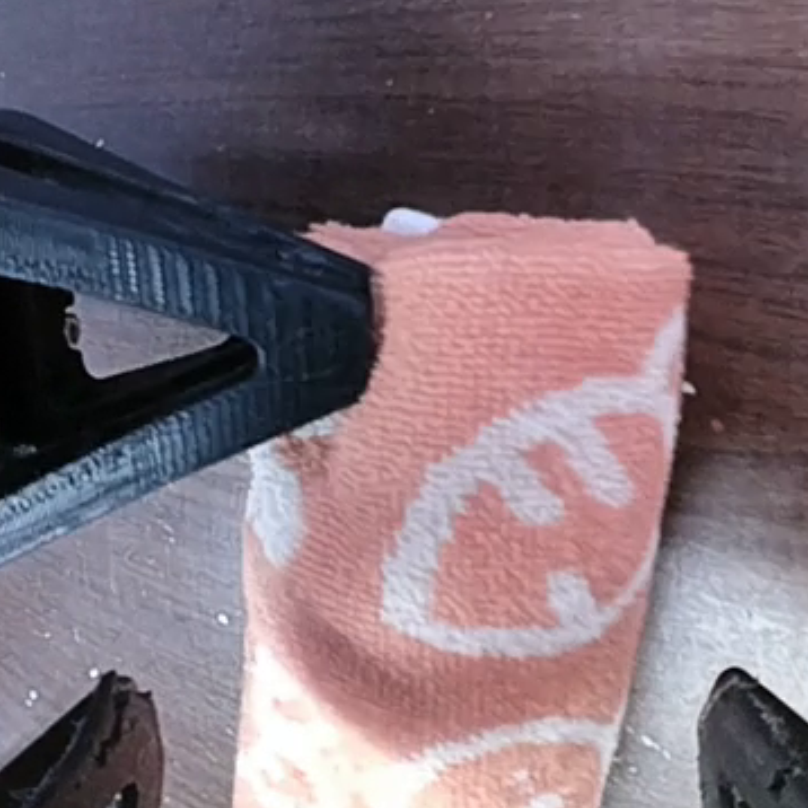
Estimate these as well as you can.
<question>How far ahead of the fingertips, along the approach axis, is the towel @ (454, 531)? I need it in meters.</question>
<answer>0.014m</answer>
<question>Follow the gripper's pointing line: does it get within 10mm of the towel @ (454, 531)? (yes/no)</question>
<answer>no</answer>
